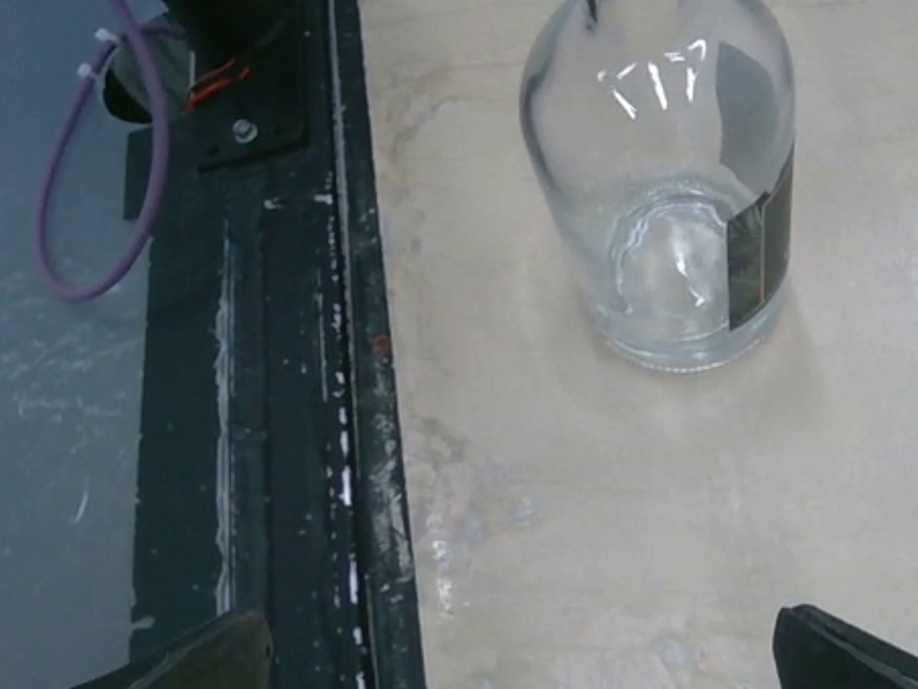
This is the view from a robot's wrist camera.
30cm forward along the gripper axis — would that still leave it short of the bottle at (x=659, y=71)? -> No
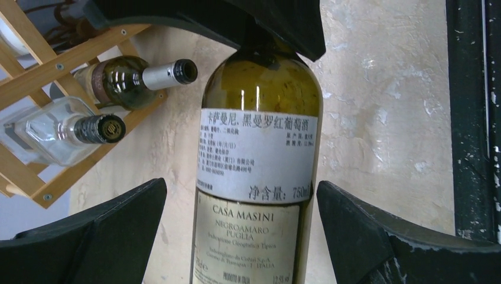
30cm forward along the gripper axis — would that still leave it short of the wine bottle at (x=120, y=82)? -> No
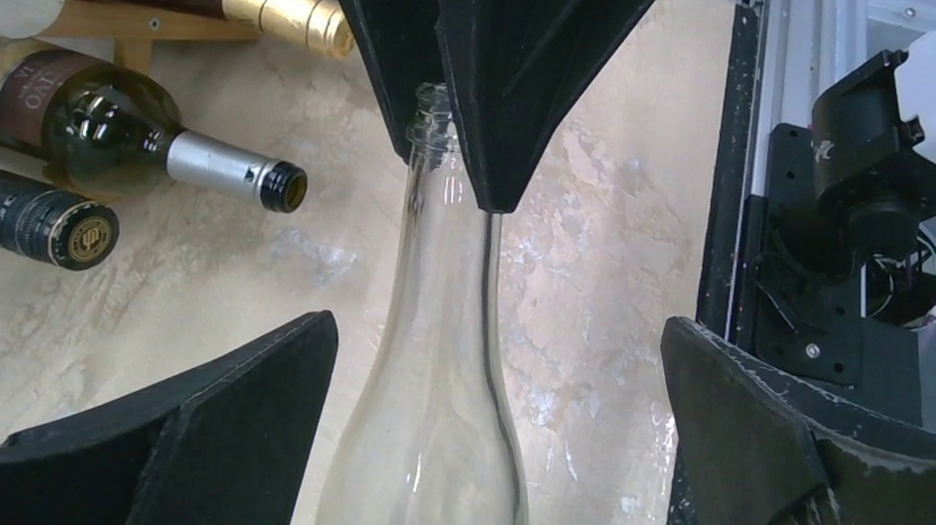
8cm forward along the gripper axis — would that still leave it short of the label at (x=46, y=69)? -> Yes
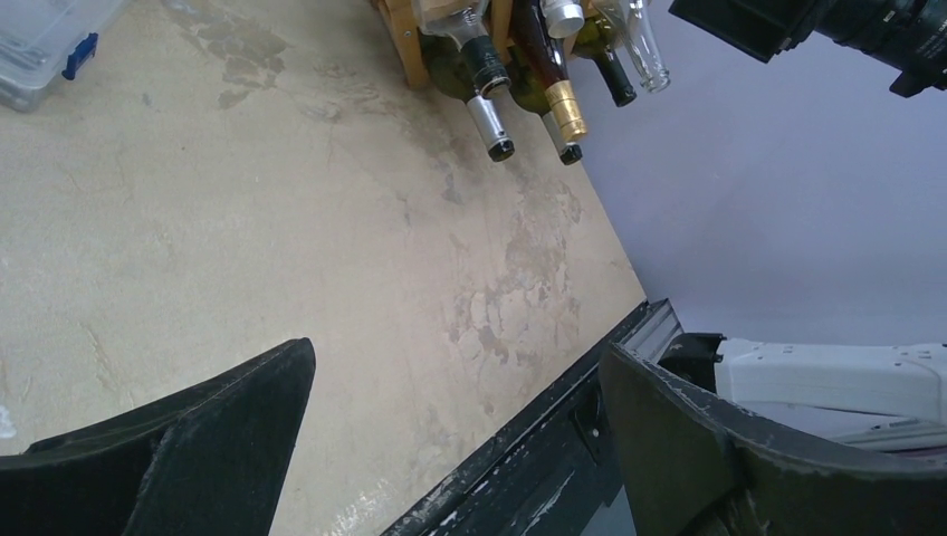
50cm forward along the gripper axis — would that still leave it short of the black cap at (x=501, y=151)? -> No
